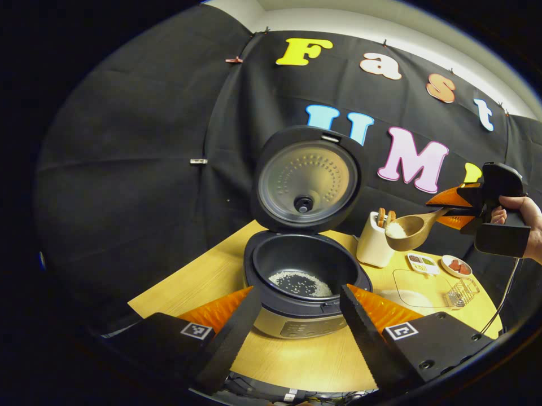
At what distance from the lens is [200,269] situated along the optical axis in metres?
0.43

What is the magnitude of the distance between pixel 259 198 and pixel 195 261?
29.2 centimetres

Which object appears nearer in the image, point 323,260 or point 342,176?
point 342,176

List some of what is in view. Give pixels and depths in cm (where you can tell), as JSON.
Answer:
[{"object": "rice cooker", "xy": [301, 265], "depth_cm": 41.1}, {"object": "wooden spoon", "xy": [411, 230]}]

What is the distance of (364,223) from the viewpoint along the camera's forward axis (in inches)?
30.24

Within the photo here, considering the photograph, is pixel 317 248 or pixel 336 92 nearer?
pixel 317 248

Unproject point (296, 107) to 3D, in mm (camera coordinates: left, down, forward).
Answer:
(-107, -532, 769)

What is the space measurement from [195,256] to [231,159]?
654 mm

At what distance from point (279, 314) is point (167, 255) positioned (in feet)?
2.66

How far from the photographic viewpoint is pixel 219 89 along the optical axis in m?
0.79

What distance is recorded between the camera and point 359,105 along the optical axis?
0.66 metres

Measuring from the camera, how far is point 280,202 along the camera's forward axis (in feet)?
1.26

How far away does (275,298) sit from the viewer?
224 mm

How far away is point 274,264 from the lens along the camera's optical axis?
0.39 meters

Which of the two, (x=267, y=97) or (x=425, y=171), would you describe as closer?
(x=425, y=171)

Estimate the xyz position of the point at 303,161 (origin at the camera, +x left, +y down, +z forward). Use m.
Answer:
(-0.059, -0.089, 0.327)

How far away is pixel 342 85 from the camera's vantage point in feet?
2.17

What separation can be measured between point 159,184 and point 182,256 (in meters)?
0.46
